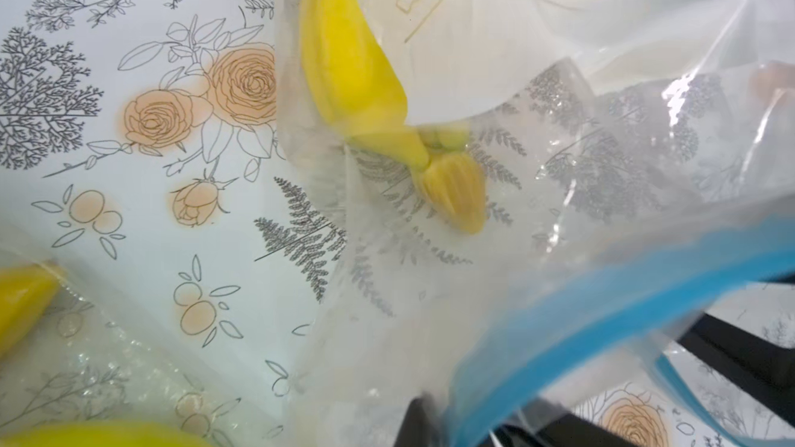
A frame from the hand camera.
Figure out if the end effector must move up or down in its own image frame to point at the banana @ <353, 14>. Up.
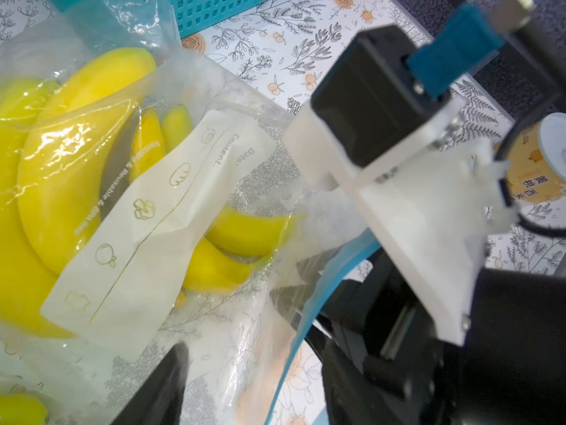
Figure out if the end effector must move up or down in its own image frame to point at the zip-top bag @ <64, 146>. Up.
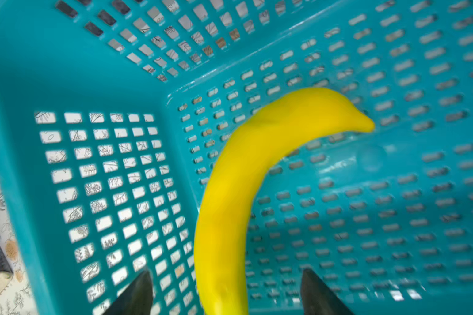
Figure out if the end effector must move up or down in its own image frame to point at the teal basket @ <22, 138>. Up.
